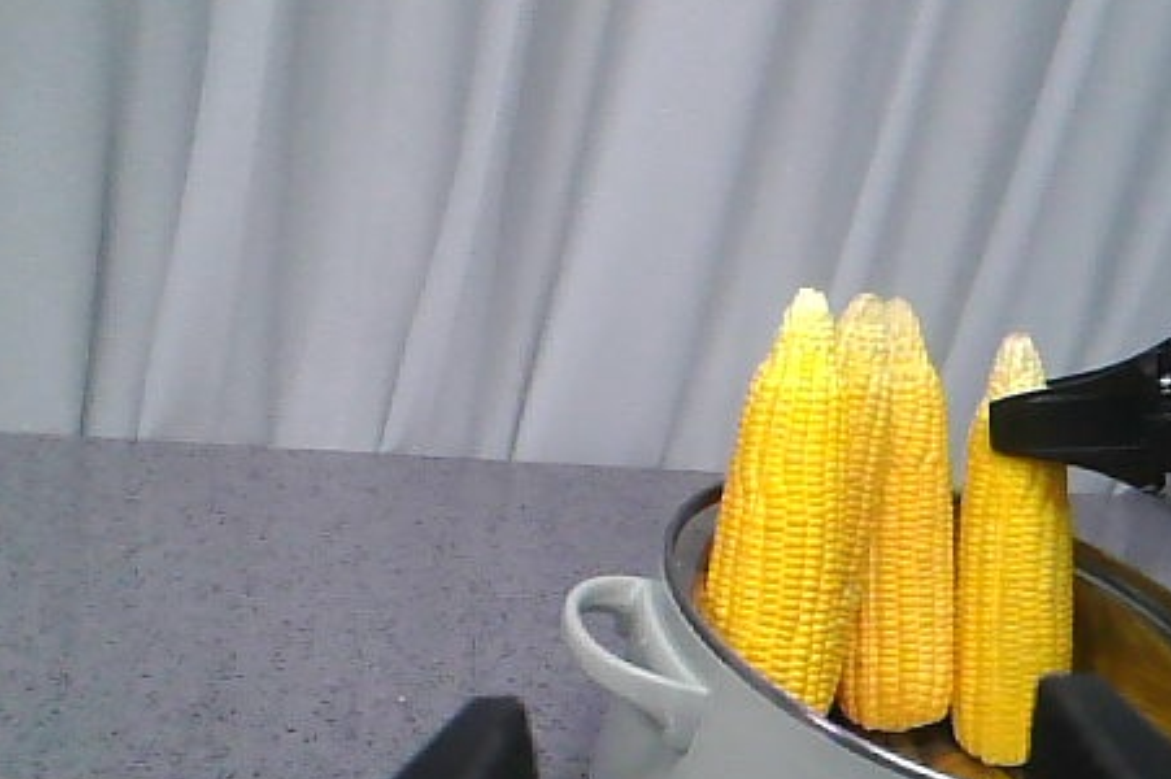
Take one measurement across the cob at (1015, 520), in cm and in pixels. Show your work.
Physical span: about 18.2 cm
Edge pixels: (1010, 764), (1020, 336)
Apparent span = sqrt((1020 - 1010)^2 + (764 - 336)^2) = 428 px
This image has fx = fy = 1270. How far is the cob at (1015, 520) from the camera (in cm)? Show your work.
Distance from the camera = focal length * physical span / apparent span = 1270 * 18.2 / 428 = 54.0 cm
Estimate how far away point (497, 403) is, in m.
0.814
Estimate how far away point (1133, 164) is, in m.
0.941
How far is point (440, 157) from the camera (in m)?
0.730
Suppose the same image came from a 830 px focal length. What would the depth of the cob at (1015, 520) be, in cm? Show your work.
Distance from the camera = focal length * physical span / apparent span = 830 * 18.2 / 428 = 35.3 cm
